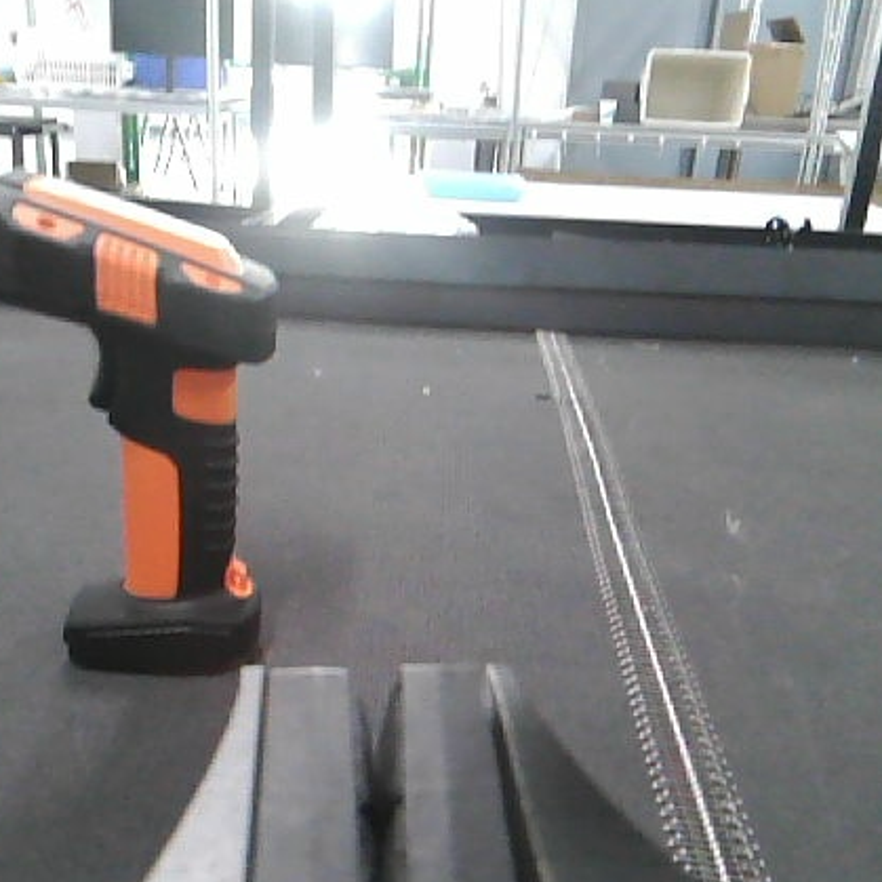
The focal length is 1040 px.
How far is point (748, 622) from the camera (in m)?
0.480
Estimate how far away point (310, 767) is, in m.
0.095
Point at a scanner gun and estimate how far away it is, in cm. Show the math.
Position in the image: (167, 411)
Edges: (133, 203), (133, 672)
Span in pixels = 672 − 203 = 469 px
Physical span ≈ 18.3 cm
Depth = focal length × physical span / span in pixels = 1040 × 18.3 / 469 = 40.6 cm
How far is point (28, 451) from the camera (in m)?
0.647
